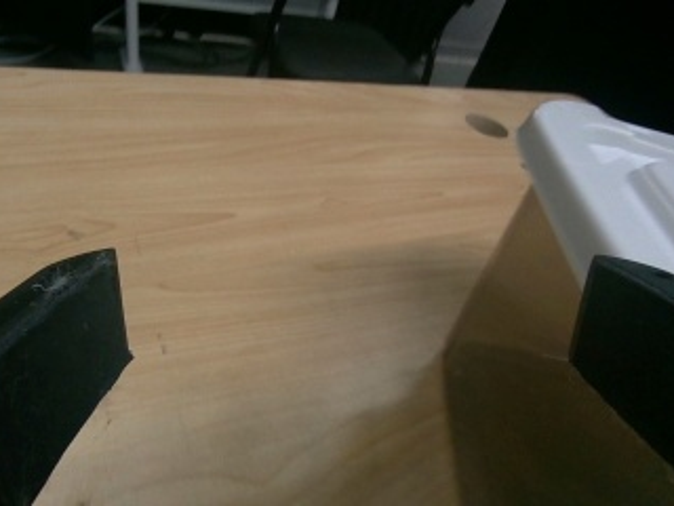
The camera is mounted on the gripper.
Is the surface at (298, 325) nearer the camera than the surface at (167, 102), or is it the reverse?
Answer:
surface at (298, 325)
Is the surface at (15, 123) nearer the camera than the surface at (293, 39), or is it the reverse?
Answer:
surface at (15, 123)
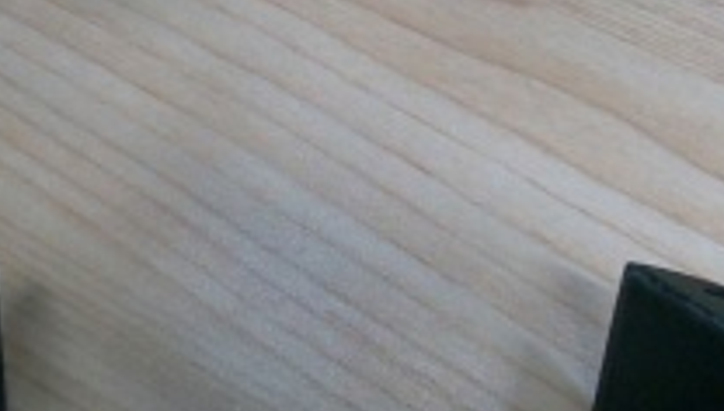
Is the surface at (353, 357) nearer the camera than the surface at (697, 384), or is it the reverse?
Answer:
surface at (697, 384)
